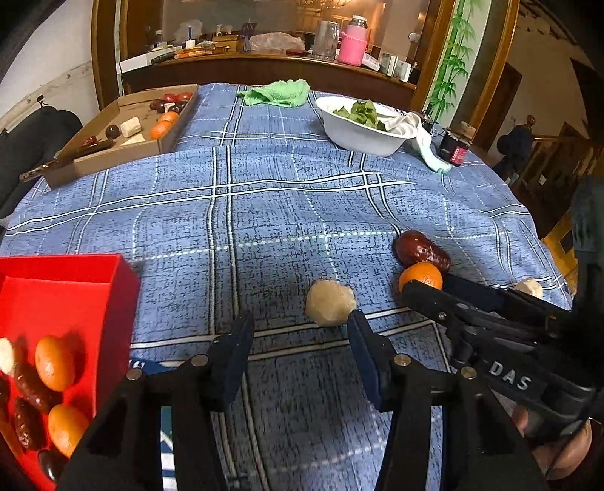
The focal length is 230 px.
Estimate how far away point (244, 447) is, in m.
0.089
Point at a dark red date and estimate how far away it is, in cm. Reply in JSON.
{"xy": [421, 251], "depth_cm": 16.4}
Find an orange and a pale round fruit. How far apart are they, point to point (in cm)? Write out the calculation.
Orange: pixel (420, 278), depth ≈ 14.6 cm
Pale round fruit: pixel (330, 302), depth ≈ 13.4 cm
Difference in the image plane ≈ 6.6 cm
Depth difference = 14.6 − 13.4 = 1.2 cm
Distance = √(difference in the image plane² + depth difference²) = √(6.6² + 1.2²) = 6.7 cm
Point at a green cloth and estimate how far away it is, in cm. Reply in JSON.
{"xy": [278, 93], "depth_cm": 37.6}
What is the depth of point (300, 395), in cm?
11.3
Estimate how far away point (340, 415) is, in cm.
10.7
